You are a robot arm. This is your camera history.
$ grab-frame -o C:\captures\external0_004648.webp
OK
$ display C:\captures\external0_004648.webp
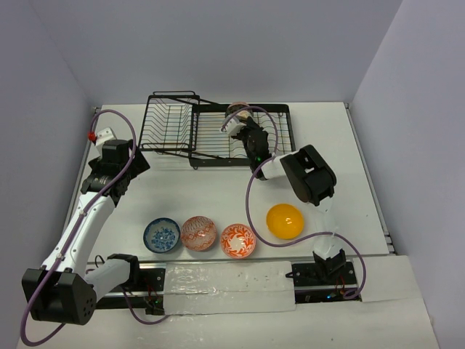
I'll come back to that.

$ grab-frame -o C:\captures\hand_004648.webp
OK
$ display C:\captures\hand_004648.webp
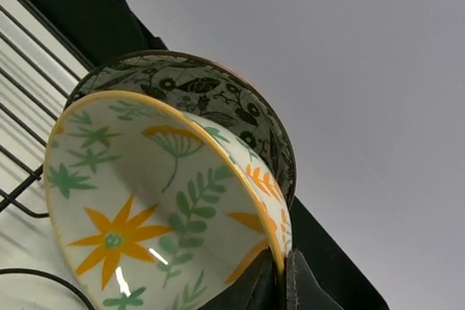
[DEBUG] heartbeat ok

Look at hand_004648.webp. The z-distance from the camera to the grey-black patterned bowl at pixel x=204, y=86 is 19 centimetres.
